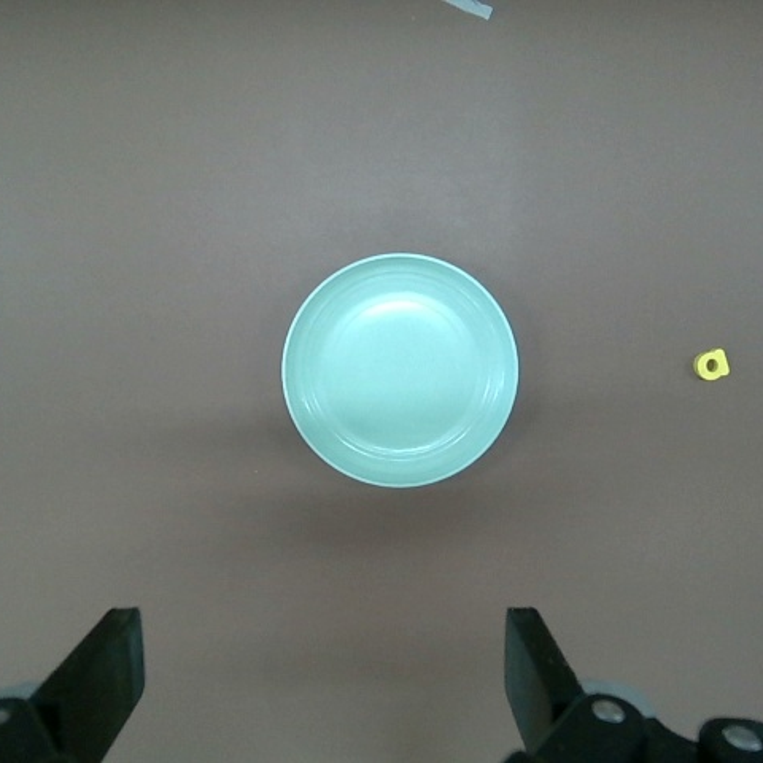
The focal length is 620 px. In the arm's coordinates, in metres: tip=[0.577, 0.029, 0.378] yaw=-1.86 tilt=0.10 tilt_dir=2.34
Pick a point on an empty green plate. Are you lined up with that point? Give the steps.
Empty green plate: pixel (402, 371)
Spot straight below the gripper: (373, 384)
Error right in the image ≈ 0.026 m
Error up in the image ≈ 0.012 m
Image right, in the arm's axes = (cos(yaw), sin(yaw)) = (cos(-1.86), sin(-1.86)) = (-0.285, -0.958)
Image up, in the arm's axes = (-sin(yaw), cos(yaw)) = (0.958, -0.285)
Move = error right · image right + error up · image up = 0.026 · (-0.285, -0.958) + 0.012 · (0.958, -0.285) = (0.004, -0.028) m
Goal = tip + move = (0.577, 0.029) + (0.004, -0.028) = (0.581, 0.001) m
Length of the move = √(0.004² + (-0.028)²) = 0.028 m
Lined up (within 0.02 m)? 0.028 ≥ 0.02, so no
